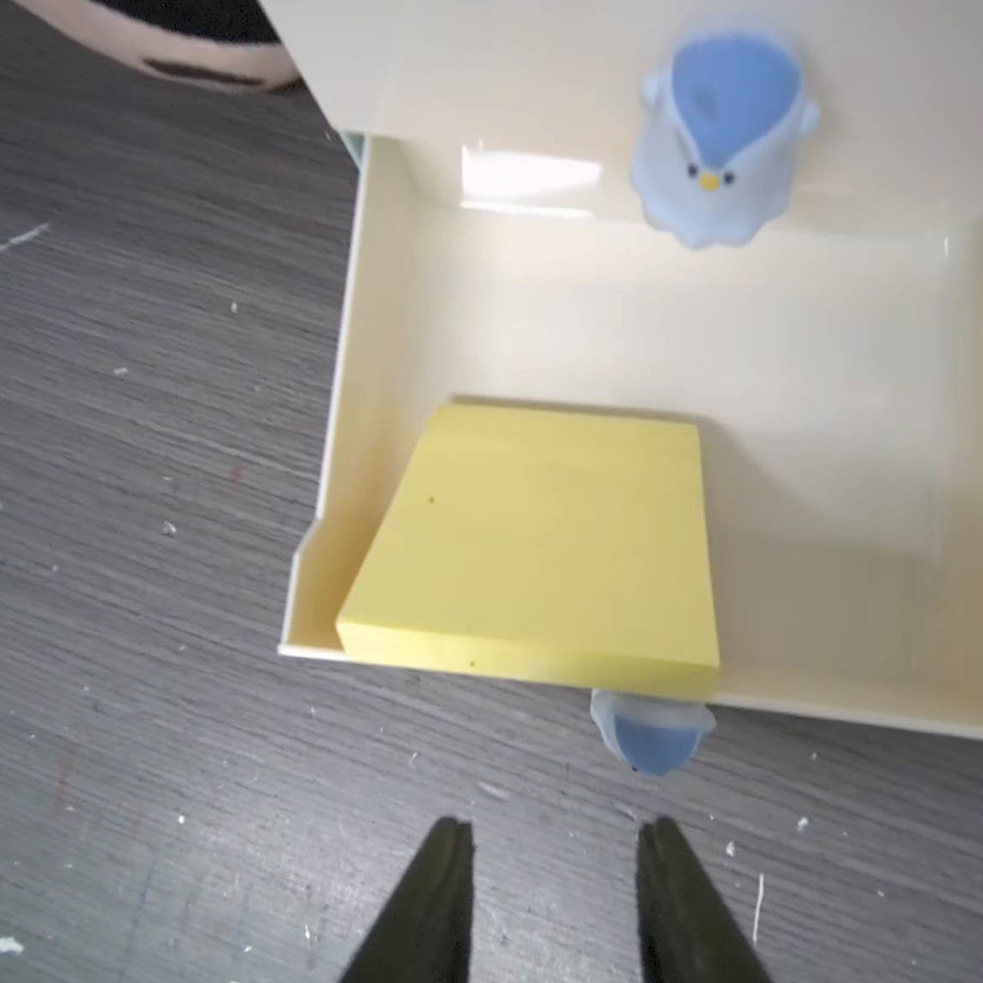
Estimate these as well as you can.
Which way should you move, and how far in each direction, so you point directly at the drawer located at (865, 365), in m? No need to be exact.
Right by 0.09 m; up by 0.05 m.

What would it take, sideways and vertically, for the arm to point at the plush toy located at (211, 44), in m? No need to be exact.
Left by 0.09 m; up by 0.12 m.

Would you say the end effector should go up or down, in its camera view, to point directly at the bird figurine located at (734, 115)?
Up.

How far ahead along the tool axis is the bird figurine located at (734, 115) from the TCP, in m? No need to be exact.
About 0.04 m.

depth of the drawer
In m, please. No need to be exact.
About 0.17 m.

What's the along-axis gap between the gripper tips and the plush toy located at (211, 44), in m? No need to be exact.
About 0.12 m.

Check: the bird figurine located at (734, 115) lies to the left of the end effector?
Nope.

